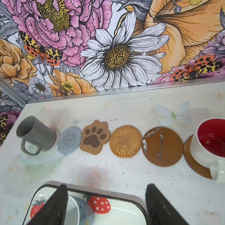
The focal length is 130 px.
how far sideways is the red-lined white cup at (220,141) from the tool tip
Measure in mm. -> It's 279 mm to the right.
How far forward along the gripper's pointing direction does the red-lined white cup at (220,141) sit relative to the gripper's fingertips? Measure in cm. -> It's 18.5 cm.
